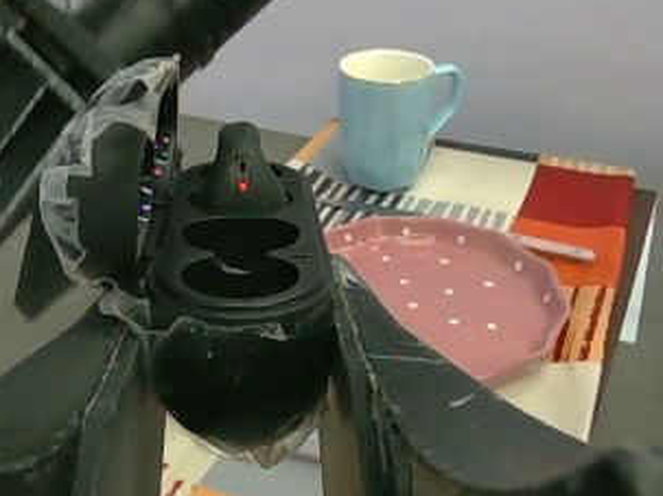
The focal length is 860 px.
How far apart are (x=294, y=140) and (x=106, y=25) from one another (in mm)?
552

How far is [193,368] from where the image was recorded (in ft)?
0.333

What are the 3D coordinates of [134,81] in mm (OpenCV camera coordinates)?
(-29, -25, 123)

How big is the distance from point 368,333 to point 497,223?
2.068 ft

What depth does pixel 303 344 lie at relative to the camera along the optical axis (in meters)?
0.105

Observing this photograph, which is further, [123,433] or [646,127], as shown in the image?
[646,127]

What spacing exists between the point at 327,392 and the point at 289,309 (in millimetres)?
16

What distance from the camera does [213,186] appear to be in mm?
132

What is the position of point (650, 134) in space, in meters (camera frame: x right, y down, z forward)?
(0.291, -0.106, 0.812)

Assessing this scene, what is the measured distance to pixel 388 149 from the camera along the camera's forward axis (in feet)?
2.452

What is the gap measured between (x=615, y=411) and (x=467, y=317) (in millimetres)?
111

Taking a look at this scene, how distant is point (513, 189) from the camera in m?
0.776

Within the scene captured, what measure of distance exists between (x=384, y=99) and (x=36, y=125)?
43.7 cm

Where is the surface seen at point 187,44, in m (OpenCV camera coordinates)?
(-0.061, -0.086, 0.351)

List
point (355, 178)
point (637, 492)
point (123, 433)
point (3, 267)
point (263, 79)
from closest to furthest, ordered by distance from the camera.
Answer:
point (637, 492) → point (123, 433) → point (3, 267) → point (355, 178) → point (263, 79)

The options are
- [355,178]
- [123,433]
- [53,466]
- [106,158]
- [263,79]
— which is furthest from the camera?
[263,79]

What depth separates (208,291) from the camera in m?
0.117

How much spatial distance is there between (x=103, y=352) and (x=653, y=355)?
21.65 inches

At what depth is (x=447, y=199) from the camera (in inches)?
29.93

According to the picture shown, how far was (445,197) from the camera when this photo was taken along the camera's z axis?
2.507ft

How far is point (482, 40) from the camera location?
2.720 feet

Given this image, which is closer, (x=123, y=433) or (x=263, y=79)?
(x=123, y=433)

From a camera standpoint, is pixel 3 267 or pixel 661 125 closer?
pixel 3 267
